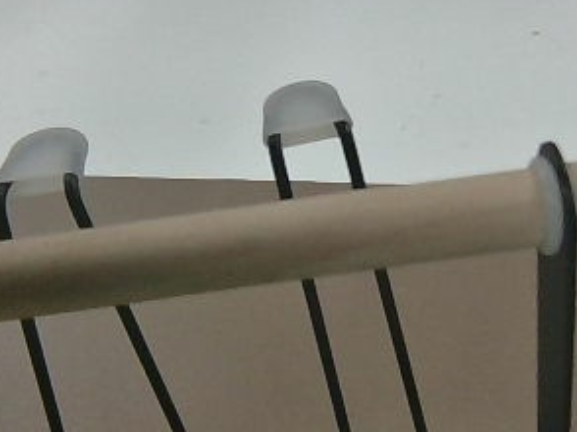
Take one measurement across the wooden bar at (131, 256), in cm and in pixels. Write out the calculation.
Actual span ≈ 1.3 cm
Opposite edges: (127, 224), (138, 302)
Span in the image = √((138 − 127)² + (302 − 224)²) = 79 px
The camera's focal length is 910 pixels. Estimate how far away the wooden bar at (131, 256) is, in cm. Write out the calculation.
Depth = focal length × actual span / span in the image = 910 × 1.3 / 79 = 15.0 cm
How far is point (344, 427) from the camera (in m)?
0.261
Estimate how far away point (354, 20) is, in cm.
76.5
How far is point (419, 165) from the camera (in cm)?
60.9
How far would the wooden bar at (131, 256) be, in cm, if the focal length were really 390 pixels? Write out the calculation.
Depth = focal length × actual span / span in the image = 390 × 1.3 / 79 = 6.4 cm
